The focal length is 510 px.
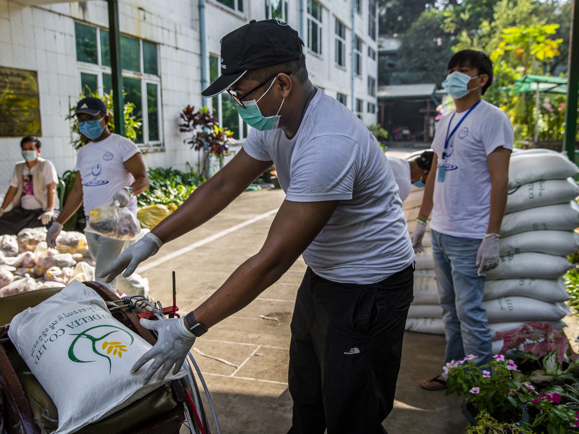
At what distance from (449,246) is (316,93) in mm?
1577

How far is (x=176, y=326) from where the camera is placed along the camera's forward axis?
1.47 meters

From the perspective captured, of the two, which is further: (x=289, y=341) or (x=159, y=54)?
(x=159, y=54)

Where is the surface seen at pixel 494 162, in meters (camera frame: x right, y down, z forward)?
(1.09, -0.29, 2.76)

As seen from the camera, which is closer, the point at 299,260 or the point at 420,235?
the point at 420,235

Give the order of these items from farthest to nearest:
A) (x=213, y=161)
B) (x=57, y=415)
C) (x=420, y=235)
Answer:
(x=213, y=161), (x=420, y=235), (x=57, y=415)

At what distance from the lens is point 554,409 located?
2.03m

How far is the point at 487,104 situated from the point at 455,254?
855 mm

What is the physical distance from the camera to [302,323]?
2.02 metres

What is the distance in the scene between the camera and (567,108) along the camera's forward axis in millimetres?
4528

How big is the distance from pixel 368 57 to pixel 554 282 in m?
27.3

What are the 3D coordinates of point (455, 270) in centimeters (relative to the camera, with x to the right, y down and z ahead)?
(95, 31, 295)

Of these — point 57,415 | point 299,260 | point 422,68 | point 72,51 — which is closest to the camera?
point 57,415

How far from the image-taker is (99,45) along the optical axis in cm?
853

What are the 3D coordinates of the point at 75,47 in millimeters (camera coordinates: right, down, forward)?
(-3359, -2658, 7961)

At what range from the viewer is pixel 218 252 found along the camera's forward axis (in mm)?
6402

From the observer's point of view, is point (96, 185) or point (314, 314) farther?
point (96, 185)

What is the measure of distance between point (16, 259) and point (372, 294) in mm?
4260

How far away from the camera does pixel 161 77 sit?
1046 cm

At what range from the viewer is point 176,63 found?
10945 mm

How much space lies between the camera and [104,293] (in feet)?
6.46

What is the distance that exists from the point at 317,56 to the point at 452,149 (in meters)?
17.1

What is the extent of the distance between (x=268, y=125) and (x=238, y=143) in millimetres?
12785
